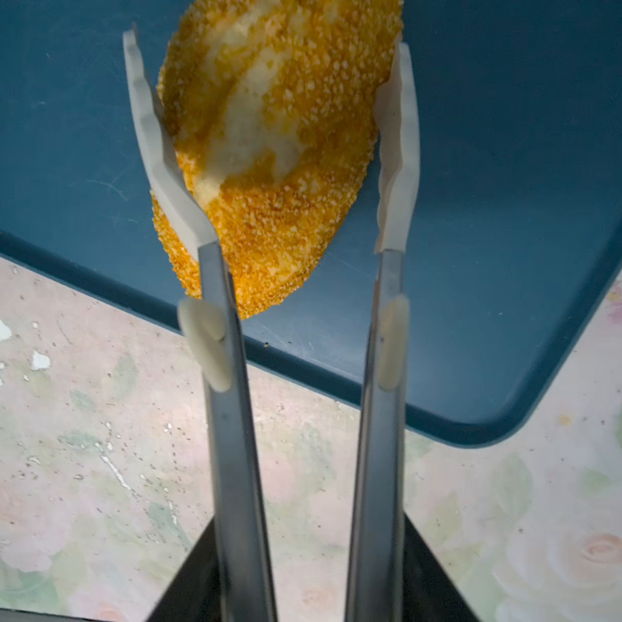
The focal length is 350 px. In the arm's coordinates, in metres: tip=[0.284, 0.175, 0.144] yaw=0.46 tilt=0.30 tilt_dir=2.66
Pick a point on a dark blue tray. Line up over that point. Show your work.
Dark blue tray: at (570, 94)
Where the gripper would land: (337, 363)
Offset right in the picture ≈ 0.108 m
Offset up in the picture ≈ 0.133 m
Picture right, in the arm's axes = (cos(yaw), sin(yaw)) = (cos(0.46), sin(0.46)) = (0.896, 0.444)
Picture up, in the arm's axes = (-sin(yaw), cos(yaw)) = (-0.444, 0.896)
Move = offset right × picture right + offset up × picture up = 0.108 × (0.896, 0.444) + 0.133 × (-0.444, 0.896) = (0.038, 0.167) m
Target = tip + move = (0.284, 0.175) + (0.038, 0.167) = (0.322, 0.342) m
Distance to move = √(0.038² + 0.167²) = 0.171 m
Lined up to begin with (within 0.02 m)? 0.171 ≥ 0.02, so no
